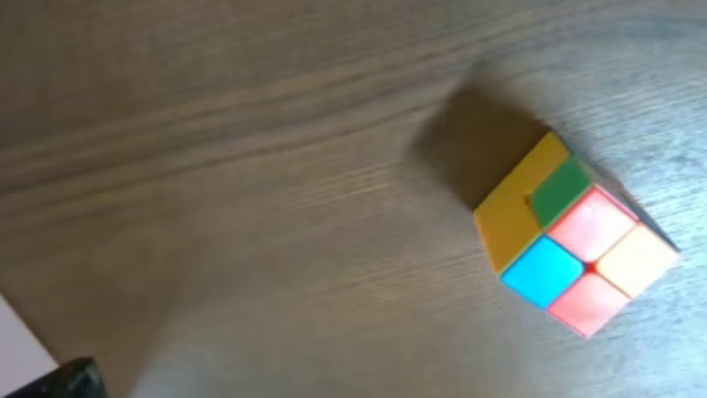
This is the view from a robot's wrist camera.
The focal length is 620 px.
Pushing the colour cube located at <582, 253> from its left side in the image, would it travel toward the middle or the edge of the photo?
Answer: the edge
A vertical line starts at the photo's centre and slides sideways. To reach a side edge without ever crossing the colour cube located at <582, 253>, which way should it slide, right or left?
Answer: left
